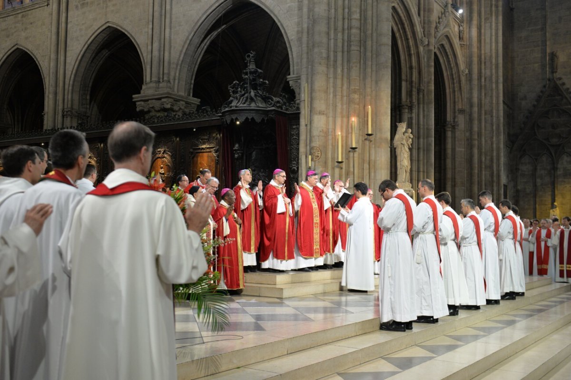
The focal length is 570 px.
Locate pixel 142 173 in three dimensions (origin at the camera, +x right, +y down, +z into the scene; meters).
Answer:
(-0.72, -0.08, 2.88)

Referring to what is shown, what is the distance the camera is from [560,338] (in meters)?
8.40

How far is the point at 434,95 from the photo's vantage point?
2342cm

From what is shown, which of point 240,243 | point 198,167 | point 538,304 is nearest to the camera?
point 240,243

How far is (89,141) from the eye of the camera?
18.1m

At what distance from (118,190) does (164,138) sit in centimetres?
1455

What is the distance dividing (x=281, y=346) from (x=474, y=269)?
4662mm

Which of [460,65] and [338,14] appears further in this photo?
[460,65]

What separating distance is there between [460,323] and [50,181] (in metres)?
6.28

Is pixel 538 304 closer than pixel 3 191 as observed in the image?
No

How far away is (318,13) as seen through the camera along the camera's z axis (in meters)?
14.1

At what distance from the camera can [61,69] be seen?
20.0m

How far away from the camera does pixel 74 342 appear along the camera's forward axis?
2693 mm

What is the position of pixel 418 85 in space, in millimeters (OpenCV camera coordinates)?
(4612, -3601, 19797)

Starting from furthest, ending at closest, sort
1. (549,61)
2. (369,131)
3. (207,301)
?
(549,61)
(369,131)
(207,301)

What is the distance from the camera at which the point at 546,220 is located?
15656 millimetres

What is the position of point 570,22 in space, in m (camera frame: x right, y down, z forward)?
(12.78, -7.52, 25.66)

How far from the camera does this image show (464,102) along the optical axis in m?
23.2

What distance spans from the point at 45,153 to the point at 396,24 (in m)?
16.8

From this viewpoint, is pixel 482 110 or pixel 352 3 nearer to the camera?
pixel 352 3

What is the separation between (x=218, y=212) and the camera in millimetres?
8156

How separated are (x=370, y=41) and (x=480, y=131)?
10819 millimetres

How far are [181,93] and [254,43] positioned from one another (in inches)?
261
